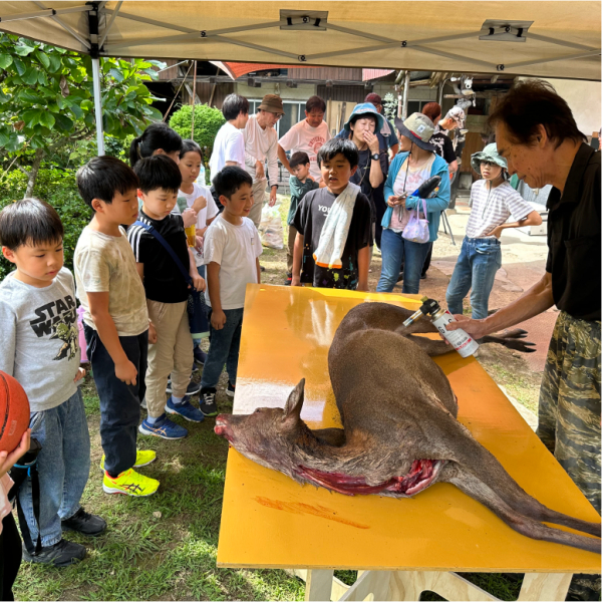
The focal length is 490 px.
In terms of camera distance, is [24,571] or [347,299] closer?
[24,571]

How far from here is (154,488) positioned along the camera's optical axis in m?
2.92

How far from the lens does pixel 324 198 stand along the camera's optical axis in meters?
4.03

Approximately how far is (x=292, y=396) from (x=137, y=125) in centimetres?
373

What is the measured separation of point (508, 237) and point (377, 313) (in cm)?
852

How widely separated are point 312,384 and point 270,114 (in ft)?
16.4

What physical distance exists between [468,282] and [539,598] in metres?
3.56

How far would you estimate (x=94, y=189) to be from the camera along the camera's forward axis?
2.48 meters

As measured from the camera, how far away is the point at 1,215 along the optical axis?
2.05 meters

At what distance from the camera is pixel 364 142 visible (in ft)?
18.4

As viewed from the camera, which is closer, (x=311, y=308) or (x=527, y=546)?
(x=527, y=546)

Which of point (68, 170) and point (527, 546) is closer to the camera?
point (527, 546)

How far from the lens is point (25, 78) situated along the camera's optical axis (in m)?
3.58

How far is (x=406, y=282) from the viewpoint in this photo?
4.96m

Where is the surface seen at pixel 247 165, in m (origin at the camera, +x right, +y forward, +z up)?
(-0.70, 6.38, 1.76)

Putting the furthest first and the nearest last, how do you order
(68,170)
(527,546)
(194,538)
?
(68,170), (194,538), (527,546)

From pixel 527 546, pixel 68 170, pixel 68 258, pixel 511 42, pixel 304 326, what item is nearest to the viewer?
pixel 527 546

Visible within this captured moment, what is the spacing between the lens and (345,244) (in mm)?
3947

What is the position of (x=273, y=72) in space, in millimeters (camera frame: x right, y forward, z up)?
(-734, 13094, 6073)

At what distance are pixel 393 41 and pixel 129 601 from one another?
4177 millimetres

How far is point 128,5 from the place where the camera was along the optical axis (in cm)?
346

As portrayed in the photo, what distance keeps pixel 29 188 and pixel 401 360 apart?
3751 millimetres

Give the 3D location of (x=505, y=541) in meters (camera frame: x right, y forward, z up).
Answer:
(0.63, 1.52, -0.74)
